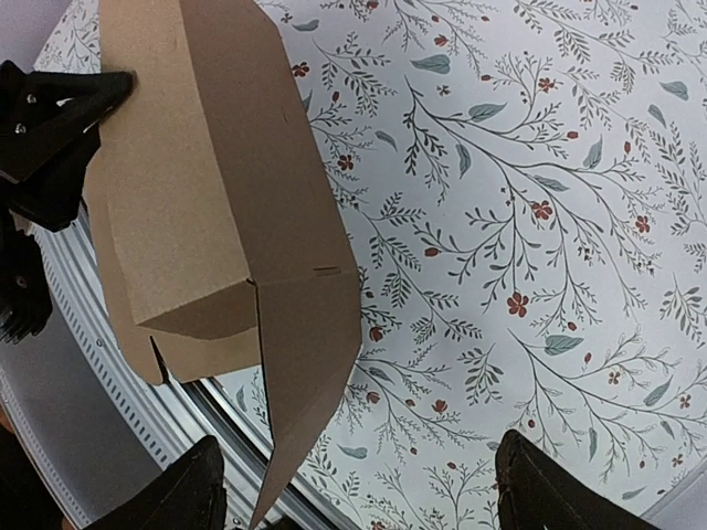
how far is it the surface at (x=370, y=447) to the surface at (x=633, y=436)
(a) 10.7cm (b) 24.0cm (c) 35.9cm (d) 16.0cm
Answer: b
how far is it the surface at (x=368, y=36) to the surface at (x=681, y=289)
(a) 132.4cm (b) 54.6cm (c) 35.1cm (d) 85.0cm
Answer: c
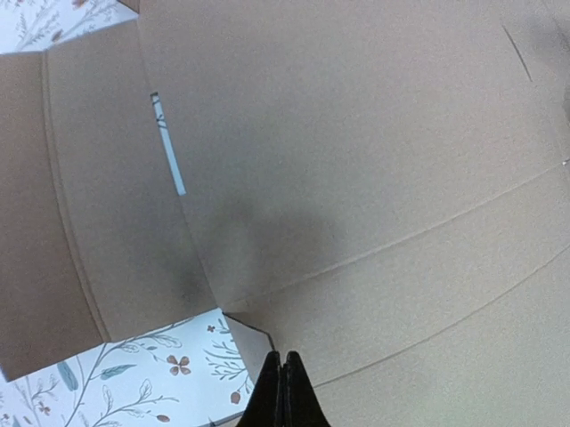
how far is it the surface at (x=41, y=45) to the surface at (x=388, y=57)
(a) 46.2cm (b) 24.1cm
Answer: b
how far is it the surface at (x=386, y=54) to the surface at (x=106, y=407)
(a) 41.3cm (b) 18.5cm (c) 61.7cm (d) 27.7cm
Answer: d
